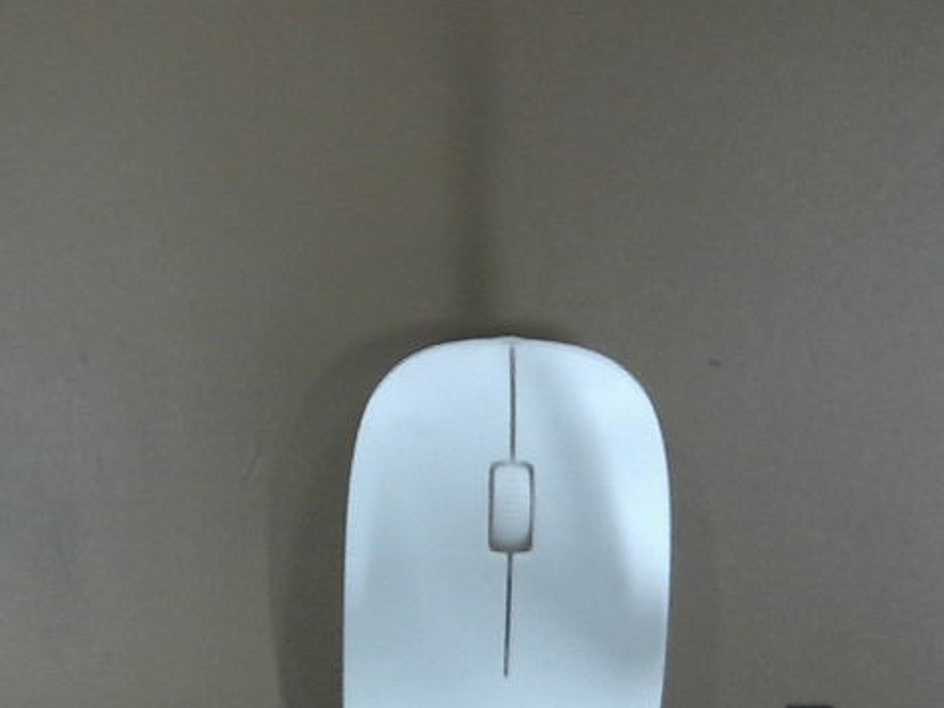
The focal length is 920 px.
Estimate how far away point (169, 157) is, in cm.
16.9
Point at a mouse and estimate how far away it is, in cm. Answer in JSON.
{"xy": [510, 504], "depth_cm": 16.6}
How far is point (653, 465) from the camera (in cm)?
17.0
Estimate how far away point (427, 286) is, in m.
0.175
